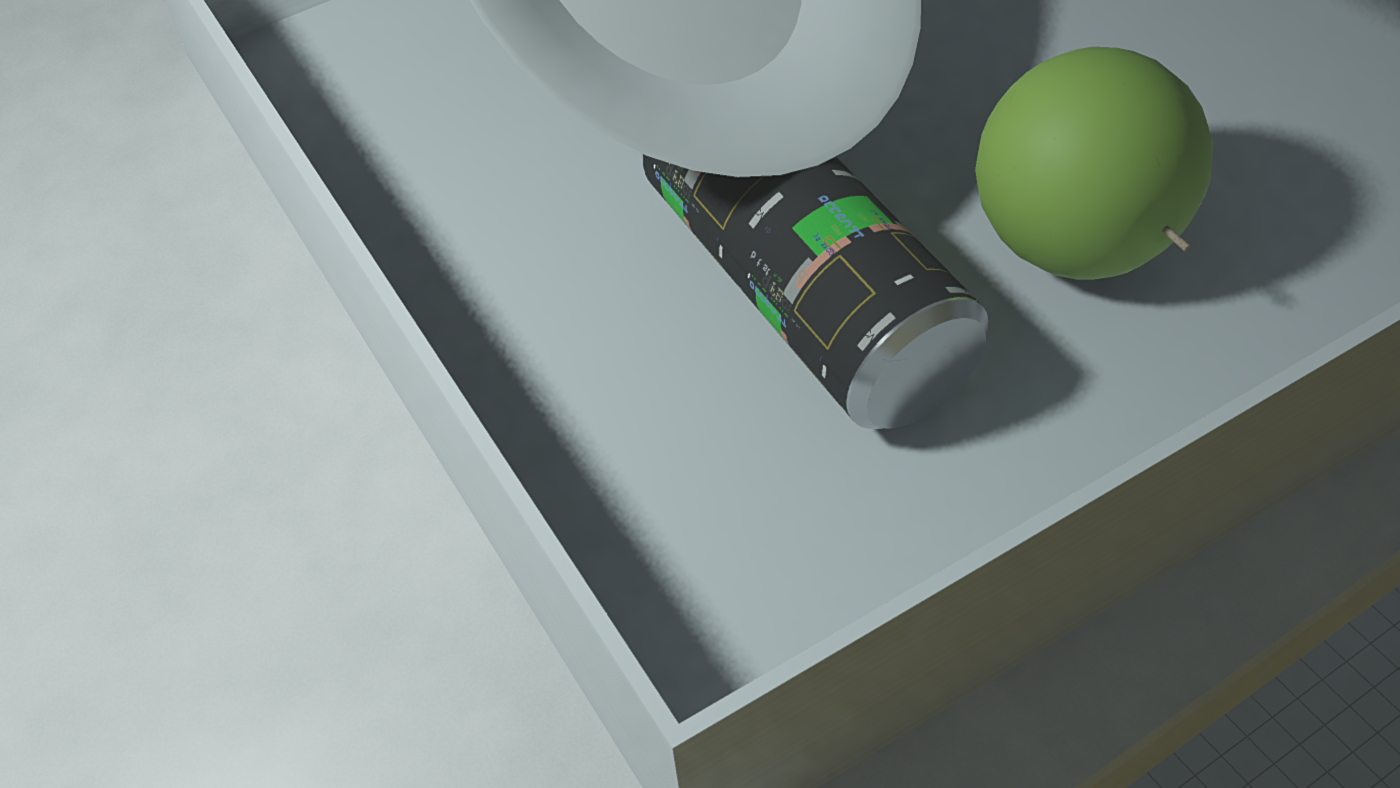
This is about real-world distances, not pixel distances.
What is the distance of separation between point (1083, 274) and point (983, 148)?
0.053 m

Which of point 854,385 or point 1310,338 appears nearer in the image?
point 854,385

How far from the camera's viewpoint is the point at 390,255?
54.8 centimetres

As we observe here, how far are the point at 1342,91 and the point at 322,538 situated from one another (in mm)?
405

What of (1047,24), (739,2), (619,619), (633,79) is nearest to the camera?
(619,619)

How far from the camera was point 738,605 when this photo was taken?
0.453 meters

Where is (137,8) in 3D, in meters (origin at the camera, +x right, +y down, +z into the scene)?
(-0.239, -0.163, 0.647)

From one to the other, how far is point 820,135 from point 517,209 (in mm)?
123

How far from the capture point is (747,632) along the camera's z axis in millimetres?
448

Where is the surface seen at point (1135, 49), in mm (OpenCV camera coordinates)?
(169, -134, 593)

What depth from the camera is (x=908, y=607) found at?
0.369m

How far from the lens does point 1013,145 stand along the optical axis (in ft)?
1.579

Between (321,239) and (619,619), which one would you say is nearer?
(619,619)

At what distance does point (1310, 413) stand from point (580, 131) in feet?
0.939

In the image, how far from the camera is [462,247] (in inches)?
21.58

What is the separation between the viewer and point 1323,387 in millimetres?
419

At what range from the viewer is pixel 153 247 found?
1.839 feet
